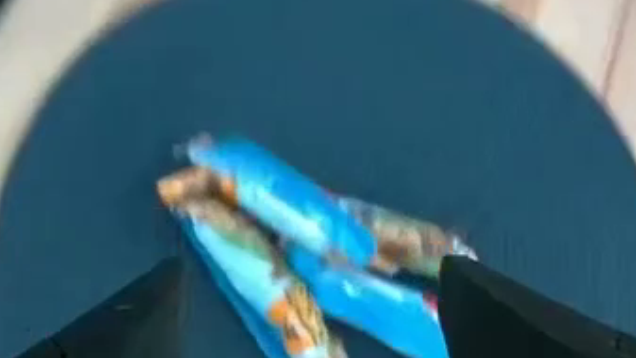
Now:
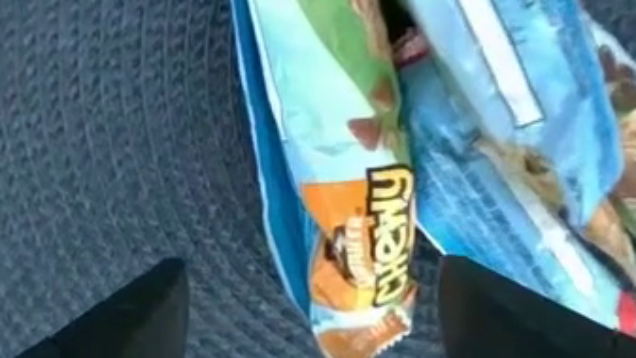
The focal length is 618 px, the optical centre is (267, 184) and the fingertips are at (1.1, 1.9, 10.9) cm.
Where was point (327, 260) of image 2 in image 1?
[289, 338]
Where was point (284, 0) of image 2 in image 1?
[222, 245]
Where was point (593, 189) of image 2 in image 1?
[359, 252]
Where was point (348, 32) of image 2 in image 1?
[251, 245]
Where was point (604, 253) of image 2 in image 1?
[394, 278]
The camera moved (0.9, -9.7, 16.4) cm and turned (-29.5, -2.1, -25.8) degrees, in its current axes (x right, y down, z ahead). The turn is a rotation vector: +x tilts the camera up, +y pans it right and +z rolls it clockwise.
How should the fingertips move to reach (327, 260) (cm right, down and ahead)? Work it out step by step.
In image 1: (289, 338)
Lens distortion: small
Without the rotation = (289, 338) rotated by (29.5, 2.1, 25.8) degrees = (314, 23)
Disparity in y = 23 - 260 = -237 px
Pixels from centre = 23 - 184 = -161 px
Depth = (focal length * move down - pixels from centre * move ahead) / disparity = (618 * (-9.7) - (-161) * 16.4) / (-237) = (-5994.6 - (-2640.4)) / (-237) = -3354.2 / (-237) = 14.2 cm
Right of the camera = (x - centre x) * depth / focal length = (327 - 267) * 14.2 / 618 = 1.4 cm
Down from the camera = (y - centre y) * depth / focal length = (260 - 184) * 14.2 / 618 = 1.7 cm
From the fingertips = (right, down, depth) - fingertips = (1.4, 1.7, 14.2) - (1.1, 1.9, 10.9) = (0.3, -0.2, 3.3) cm
Is that point where the fingertips would close? no
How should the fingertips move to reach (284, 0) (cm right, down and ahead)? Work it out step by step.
In image 1: (222, 245)
Lens distortion: small
Without the rotation = (222, 245) rotated by (29.5, 2.1, 25.8) degrees = (294, -101)
Disparity in y = -101 - 0 = -101 px
Pixels from centre = -101 - 184 = -285 px
Depth = (focal length * move down - pixels from centre * move ahead) / disparity = (618 * (-9.7) - (-285) * 16.4) / (-101) = (-5994.6 - (-4674)) / (-101) = -1320.6 / (-101) = 13.1 cm
Right of the camera = (x - centre x) * depth / focal length = (284 - 267) * 13.1 / 618 = 0.4 cm
Down from the camera = (y - centre y) * depth / focal length = (0 - 184) * 13.1 / 618 = -3.9 cm
From the fingertips = (right, down, depth) - fingertips = (0.4, -3.9, 13.1) - (1.1, 1.9, 10.9) = (-0.7, -5.8, 2.2) cm
Is that point where the fingertips would close? no
